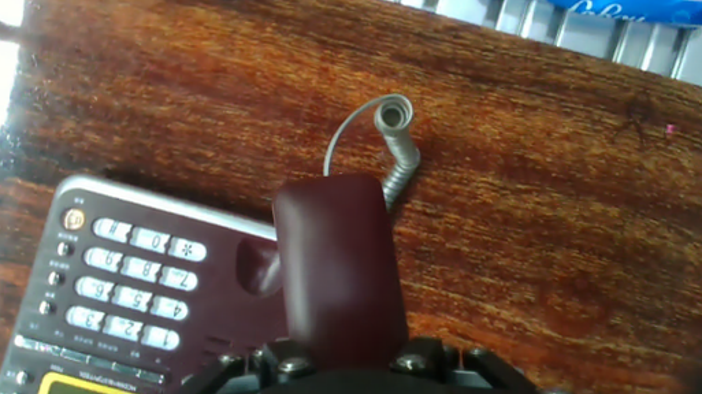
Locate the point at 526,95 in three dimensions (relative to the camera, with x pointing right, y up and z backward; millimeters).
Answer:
(111, 65, -389)

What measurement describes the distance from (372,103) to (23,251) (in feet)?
0.82

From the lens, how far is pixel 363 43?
38.6 cm

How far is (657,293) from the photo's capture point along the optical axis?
0.41 m

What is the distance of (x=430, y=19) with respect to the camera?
1.256 feet

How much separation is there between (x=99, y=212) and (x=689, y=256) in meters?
0.37

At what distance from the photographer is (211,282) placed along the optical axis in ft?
1.24

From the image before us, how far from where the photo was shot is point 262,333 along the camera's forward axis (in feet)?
1.24

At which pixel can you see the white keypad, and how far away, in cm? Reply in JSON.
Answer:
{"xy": [126, 293], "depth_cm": 37.7}

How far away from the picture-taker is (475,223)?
40.3 centimetres

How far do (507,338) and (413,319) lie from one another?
6.4 cm

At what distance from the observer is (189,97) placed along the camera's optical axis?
1.296ft

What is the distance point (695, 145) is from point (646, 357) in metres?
0.14

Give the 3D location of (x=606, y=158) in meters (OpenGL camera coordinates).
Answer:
(0.164, 0.025, -0.394)

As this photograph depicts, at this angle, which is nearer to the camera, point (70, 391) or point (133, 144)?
point (70, 391)

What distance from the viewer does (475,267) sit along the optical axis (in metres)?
0.41
